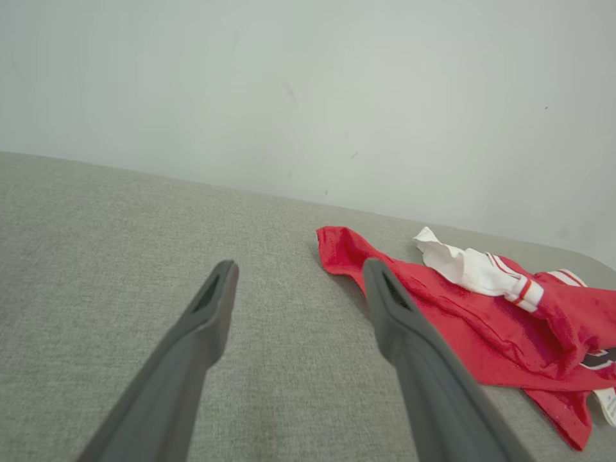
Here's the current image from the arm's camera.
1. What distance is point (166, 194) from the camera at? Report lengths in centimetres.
~27.5 centimetres.
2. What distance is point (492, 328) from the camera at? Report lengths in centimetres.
~22.7 centimetres.
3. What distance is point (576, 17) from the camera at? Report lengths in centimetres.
~53.3 centimetres.
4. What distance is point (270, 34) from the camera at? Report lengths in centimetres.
~45.1 centimetres.
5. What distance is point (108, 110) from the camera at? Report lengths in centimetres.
~45.7 centimetres.
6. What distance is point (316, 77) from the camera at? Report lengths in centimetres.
~50.2 centimetres.
